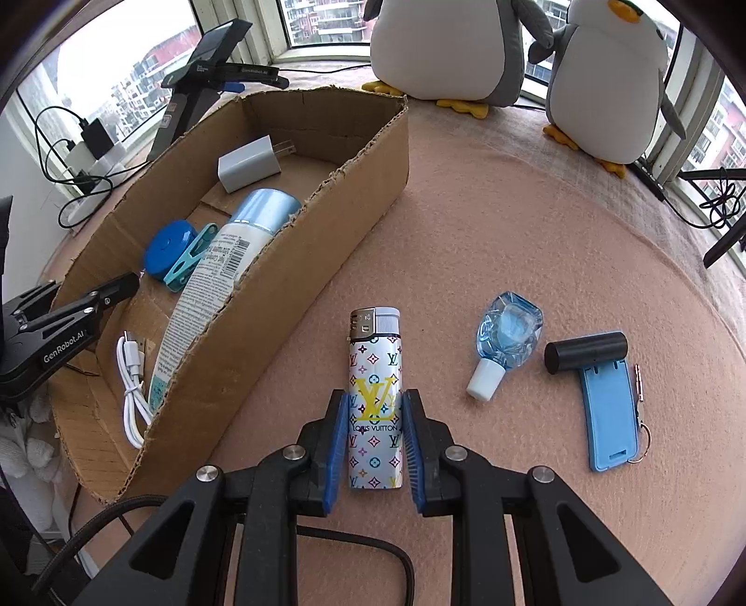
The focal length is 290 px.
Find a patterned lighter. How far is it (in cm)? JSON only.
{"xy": [374, 453], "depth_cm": 11.1}
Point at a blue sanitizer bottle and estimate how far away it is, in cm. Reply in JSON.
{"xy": [508, 333], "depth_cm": 12.7}
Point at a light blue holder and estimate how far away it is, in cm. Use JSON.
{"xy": [177, 276], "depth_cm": 15.7}
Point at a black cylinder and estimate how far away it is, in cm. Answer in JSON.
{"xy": [571, 354], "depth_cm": 11.9}
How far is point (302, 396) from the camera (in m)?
0.138
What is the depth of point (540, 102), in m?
0.239
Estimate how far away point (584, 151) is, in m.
0.207
